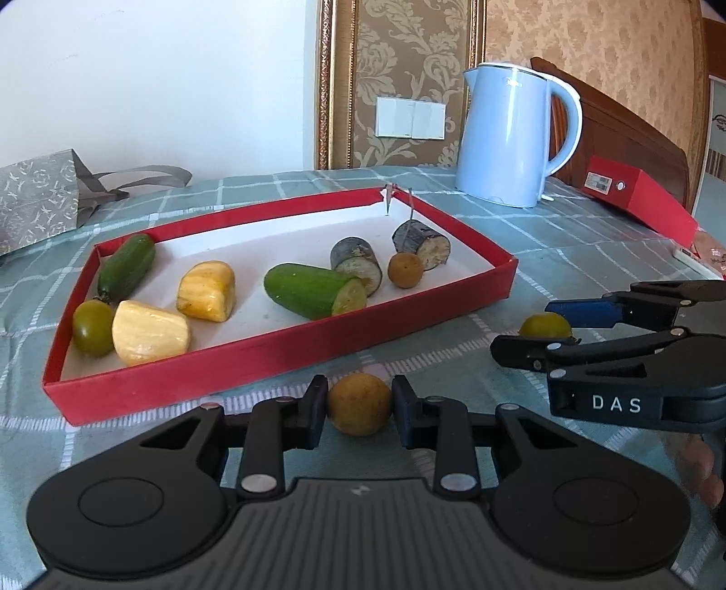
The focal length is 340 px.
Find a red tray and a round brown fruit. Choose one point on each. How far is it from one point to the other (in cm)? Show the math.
Red tray: pixel (272, 350), depth ≈ 16.1 cm
Round brown fruit: pixel (359, 404), depth ≈ 13.2 cm
Gap in the image plane ≈ 4.6 cm
Depth gap = 16.1 - 13.2 = 2.9 cm
Total distance = √(gap in the image plane² + depth gap²) = √(4.6² + 2.9²) = 5.4 cm
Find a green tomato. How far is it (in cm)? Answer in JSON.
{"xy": [93, 327], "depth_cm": 16.0}
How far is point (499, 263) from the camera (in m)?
0.253
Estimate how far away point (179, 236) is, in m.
0.281
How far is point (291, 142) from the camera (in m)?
0.693
